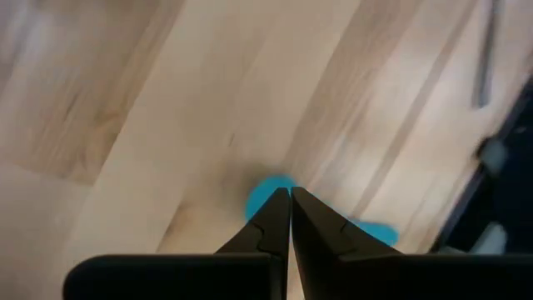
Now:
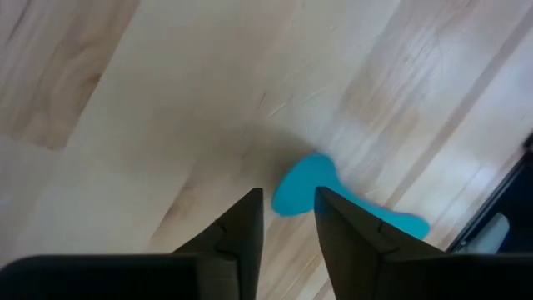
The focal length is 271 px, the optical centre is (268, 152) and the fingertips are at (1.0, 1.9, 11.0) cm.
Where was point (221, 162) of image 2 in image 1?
[204, 190]
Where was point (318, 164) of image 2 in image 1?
[284, 184]
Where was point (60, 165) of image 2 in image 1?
[92, 196]
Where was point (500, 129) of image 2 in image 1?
[447, 143]
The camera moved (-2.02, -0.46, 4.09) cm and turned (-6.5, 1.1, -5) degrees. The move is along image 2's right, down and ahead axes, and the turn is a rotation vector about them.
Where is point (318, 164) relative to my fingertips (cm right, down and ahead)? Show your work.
In image 1: (284, 184)
Lens distortion: small
With the camera's turn undone = (284, 184) rotated by (6.5, -1.1, 5) degrees = (277, 154)
Disparity in x = 277 - 318 = -41 px
Pixels from centre = 277 - 268 = 9 px
Depth = (focal length * move right - pixels from centre * move ahead) / disparity = (271 * (-2.02) - 9 * 4.09) / (-41) = (-547.42 - 36.81) / (-41) = -584.23 / (-41) = 14.2 cm
Right of the camera = (x - centre x) * depth / focal length = (318 - 268) * 14.2 / 271 = 2.6 cm
Down from the camera = (y - centre y) * depth / focal length = (164 - 152) * 14.2 / 271 = 0.6 cm
Offset = (right, down, depth) - fingertips = (2.6, 0.6, 14.2) - (1.0, 1.9, 11.0) = (1.6, -1.3, 3.2) cm
Between the fingers? no
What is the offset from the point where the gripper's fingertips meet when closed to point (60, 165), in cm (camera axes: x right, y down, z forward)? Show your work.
In image 1: (92, 196)
Lens distortion: small
With the camera's turn undone = (92, 196) rotated by (6.5, -1.1, 5) degrees = (84, 150)
Disparity in x = 84 - 60 = 24 px
Pixels from centre = 84 - 268 = -184 px
Depth = (focal length * move right - pixels from centre * move ahead) / disparity = (271 * (-2.02) - (-184) * 4.09) / 24 = (-547.42 - (-752.56)) / 24 = 205.14 / 24 = 8.5 cm
Right of the camera = (x - centre x) * depth / focal length = (60 - 268) * 8.5 / 271 = -6.5 cm
Down from the camera = (y - centre y) * depth / focal length = (165 - 152) * 8.5 / 271 = 0.4 cm
Offset = (right, down, depth) - fingertips = (-6.5, 0.4, 8.5) - (1.0, 1.9, 11.0) = (-7.5, -1.5, -2.5) cm
Between the fingers? no
